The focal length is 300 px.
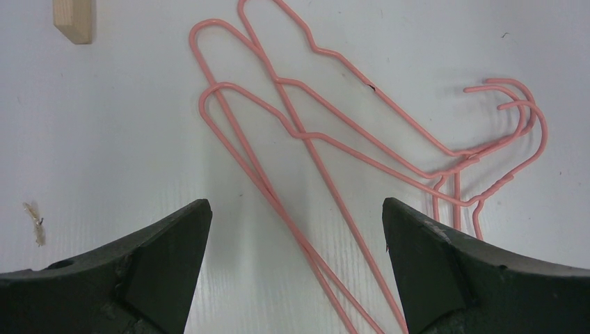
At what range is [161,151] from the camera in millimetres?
218

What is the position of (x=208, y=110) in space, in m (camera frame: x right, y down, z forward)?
(-0.069, -0.043, 0.228)

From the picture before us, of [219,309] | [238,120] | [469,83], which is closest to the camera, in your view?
[219,309]

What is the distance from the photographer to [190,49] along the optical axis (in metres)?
0.233

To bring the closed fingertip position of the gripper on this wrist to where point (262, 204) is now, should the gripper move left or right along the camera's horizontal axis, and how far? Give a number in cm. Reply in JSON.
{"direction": "left", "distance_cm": 2.6}

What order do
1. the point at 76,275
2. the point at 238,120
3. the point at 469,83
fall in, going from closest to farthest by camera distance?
1. the point at 76,275
2. the point at 238,120
3. the point at 469,83

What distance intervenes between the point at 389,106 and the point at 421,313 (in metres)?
0.182

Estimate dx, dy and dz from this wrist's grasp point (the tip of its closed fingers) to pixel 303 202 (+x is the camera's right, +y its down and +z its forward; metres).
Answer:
(0.004, 0.007, 0.078)

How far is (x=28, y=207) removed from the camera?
198 mm

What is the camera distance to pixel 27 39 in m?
0.216

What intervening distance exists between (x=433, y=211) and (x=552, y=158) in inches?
5.07

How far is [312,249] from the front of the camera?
21.8 centimetres

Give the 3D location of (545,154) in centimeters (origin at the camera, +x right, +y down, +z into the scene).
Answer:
(22.0, -1.2, 26.7)

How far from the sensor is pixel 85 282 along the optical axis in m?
0.061

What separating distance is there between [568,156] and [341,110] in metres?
0.214

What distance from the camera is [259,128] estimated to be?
0.758ft

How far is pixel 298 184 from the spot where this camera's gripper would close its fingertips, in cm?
8.0

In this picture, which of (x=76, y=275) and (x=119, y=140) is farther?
(x=119, y=140)

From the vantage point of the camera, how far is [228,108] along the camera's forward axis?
0.228m

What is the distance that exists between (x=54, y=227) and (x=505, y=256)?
0.823 ft

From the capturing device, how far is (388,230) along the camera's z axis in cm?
14.1

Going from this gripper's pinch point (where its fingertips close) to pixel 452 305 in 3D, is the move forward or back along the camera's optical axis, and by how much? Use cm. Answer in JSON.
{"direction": "back", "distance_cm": 6.6}

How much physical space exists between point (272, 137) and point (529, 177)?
0.226 metres

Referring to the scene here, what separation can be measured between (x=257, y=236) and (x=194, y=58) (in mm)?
145

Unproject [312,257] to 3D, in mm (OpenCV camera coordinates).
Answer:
(9, 66, 222)

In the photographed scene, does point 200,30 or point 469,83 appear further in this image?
point 469,83
